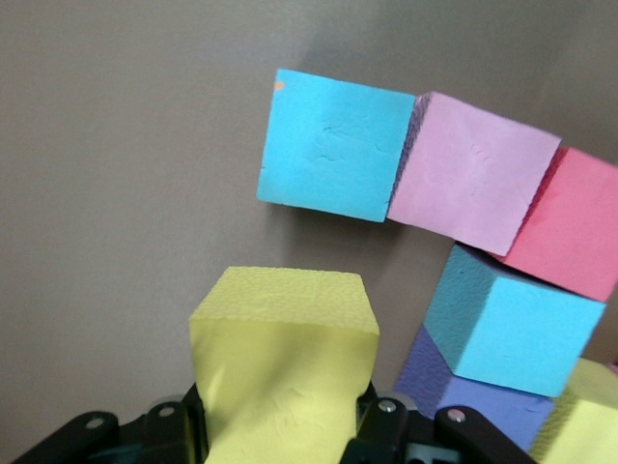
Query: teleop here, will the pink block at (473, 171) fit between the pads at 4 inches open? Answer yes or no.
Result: Yes.
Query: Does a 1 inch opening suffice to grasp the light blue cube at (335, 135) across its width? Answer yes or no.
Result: No.
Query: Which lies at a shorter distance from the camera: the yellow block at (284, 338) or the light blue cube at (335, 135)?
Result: The yellow block, it seems.
